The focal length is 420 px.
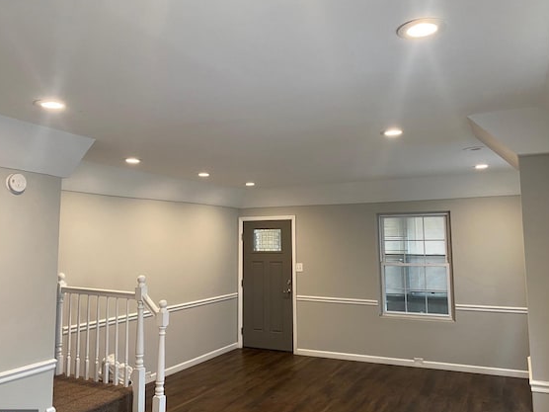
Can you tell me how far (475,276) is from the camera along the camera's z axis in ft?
17.6

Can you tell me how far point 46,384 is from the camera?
299cm

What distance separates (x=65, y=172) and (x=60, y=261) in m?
1.26

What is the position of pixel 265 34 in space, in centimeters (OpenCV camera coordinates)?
(-4, -65, 159)

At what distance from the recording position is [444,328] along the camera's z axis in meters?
5.48

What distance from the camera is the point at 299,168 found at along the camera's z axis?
4713mm

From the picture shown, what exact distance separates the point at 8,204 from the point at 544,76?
325 centimetres

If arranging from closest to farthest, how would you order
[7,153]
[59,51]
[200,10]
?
[200,10] < [59,51] < [7,153]

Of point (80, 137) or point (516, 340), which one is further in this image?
point (516, 340)

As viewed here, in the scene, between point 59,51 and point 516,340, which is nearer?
point 59,51

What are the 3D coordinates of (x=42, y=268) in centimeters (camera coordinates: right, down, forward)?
(-165, 44, 303)

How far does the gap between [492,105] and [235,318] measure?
17.1 ft

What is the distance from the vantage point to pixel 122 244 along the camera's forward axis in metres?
4.74

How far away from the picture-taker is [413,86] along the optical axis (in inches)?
84.8

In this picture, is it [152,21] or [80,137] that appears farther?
[80,137]

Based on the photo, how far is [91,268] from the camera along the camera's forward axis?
14.3 ft

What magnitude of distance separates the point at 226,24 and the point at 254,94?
76cm

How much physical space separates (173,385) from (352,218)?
10.5 ft

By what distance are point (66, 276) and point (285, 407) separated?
252 centimetres

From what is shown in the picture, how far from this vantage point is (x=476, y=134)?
3.02 meters

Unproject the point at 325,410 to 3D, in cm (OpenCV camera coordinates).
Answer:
(50, 201, 420)

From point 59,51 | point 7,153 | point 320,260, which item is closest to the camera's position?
point 59,51

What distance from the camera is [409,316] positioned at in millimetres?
5722
